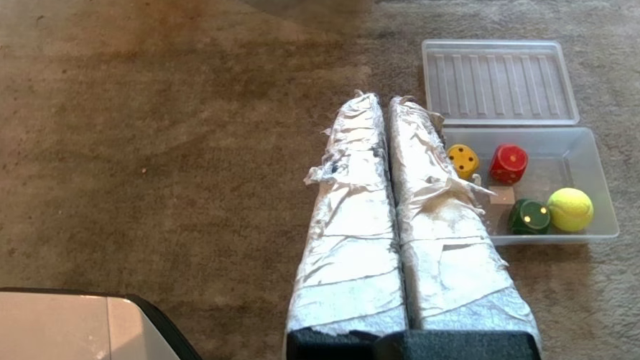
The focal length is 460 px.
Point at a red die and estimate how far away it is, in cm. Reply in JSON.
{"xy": [509, 160], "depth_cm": 74.9}
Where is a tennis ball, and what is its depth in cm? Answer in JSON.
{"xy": [569, 205], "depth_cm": 71.1}
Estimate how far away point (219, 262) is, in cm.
73.1
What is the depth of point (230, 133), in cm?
83.4
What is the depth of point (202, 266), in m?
0.729
